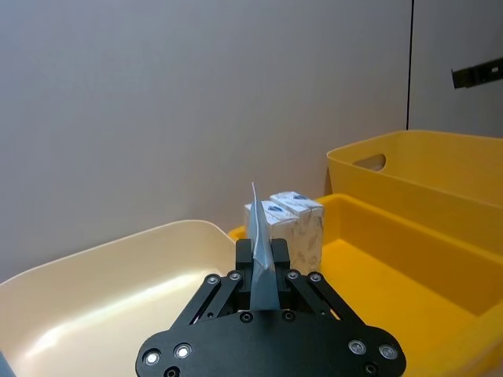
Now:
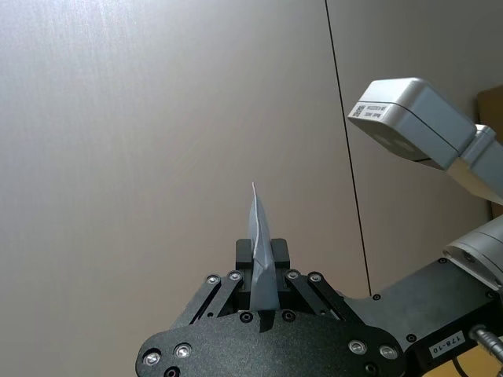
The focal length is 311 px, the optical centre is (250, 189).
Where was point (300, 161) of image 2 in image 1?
out of view
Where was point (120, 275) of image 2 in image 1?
[120, 45]
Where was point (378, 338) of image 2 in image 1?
on the gripper
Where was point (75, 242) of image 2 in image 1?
out of view
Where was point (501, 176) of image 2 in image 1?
out of view
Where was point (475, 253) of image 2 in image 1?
out of view
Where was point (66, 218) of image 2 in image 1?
out of view
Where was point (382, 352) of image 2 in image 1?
on the gripper
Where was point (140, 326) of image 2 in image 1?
[149, 114]
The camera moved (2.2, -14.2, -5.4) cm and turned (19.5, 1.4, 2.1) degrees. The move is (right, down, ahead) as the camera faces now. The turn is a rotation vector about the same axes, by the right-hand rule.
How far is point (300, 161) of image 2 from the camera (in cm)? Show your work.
In image 1: out of view, so can't triangulate
Depth ≈ 54.5 cm
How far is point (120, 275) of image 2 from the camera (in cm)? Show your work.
In image 1: (120, 45)
Lens distortion: small
With the camera's turn undone = (120, 45) rotated by (-19.5, -1.4, -2.1) degrees = (120, 164)
Shift in y = 164 - 275 = -111 px
Pixels from centre = 164 - 189 = -25 px
Depth = (focal length * move down - pixels from centre * move ahead) / shift = (311 * (-14.2) - (-25) * (-5.4)) / (-111) = (-4416.2 - 135) / (-111) = -4551.2 / (-111) = 41.0 cm
